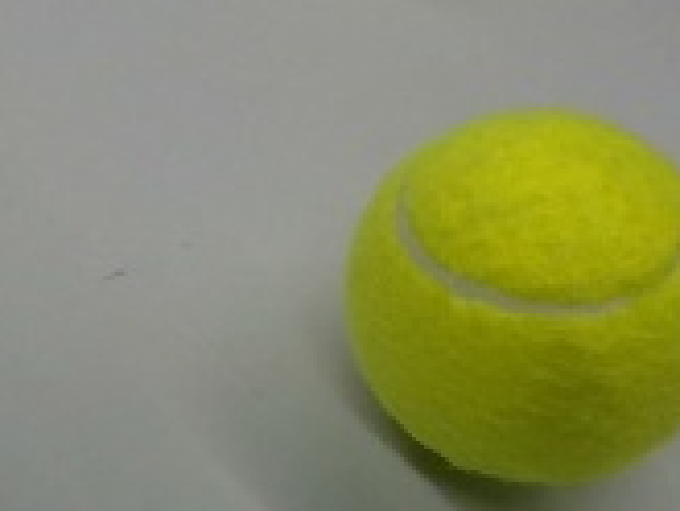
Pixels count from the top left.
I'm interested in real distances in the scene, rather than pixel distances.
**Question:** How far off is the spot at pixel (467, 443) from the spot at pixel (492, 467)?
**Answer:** The spot at pixel (492, 467) and the spot at pixel (467, 443) sit about 0.7 centimeters from each other.

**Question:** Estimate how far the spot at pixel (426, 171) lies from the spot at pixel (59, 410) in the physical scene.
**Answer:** The 3D distance between the spot at pixel (59, 410) and the spot at pixel (426, 171) comes to 8.2 centimeters.

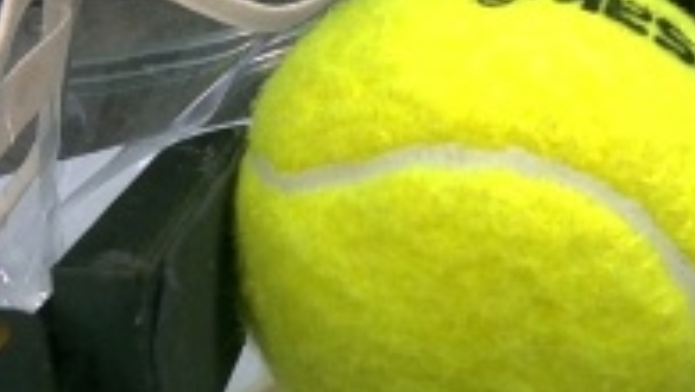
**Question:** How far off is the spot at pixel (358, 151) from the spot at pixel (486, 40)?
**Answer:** The spot at pixel (486, 40) and the spot at pixel (358, 151) sit about 1.6 centimeters from each other.

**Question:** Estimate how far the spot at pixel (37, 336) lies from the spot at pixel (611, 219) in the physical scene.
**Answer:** The 3D distance between the spot at pixel (611, 219) and the spot at pixel (37, 336) comes to 5.0 centimeters.

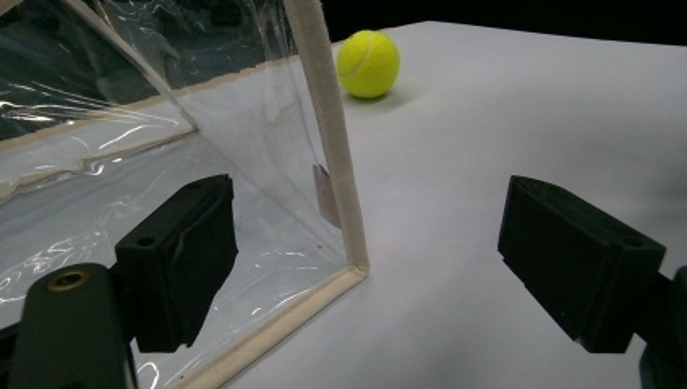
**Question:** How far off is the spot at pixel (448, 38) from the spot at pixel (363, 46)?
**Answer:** The spot at pixel (363, 46) and the spot at pixel (448, 38) sit about 29.3 centimeters from each other.

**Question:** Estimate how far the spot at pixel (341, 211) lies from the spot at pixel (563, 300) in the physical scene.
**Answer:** The 3D distance between the spot at pixel (563, 300) and the spot at pixel (341, 211) comes to 10.2 centimeters.

